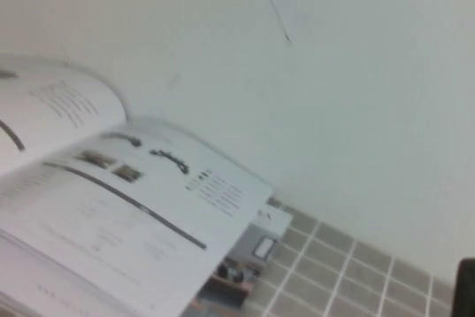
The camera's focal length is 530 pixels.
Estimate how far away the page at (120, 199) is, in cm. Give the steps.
Actual size: about 19.5 cm
Edges: (52, 157), (219, 261)
Apparent size = sqrt((219 - 52)^2 + (261 - 157)^2) = 197 px
Depth = focal length * actual size / apparent size = 530 * 19.5 / 197 = 52.5 cm
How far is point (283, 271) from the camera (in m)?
0.531
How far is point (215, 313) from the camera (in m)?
0.429
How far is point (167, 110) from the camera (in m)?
0.668
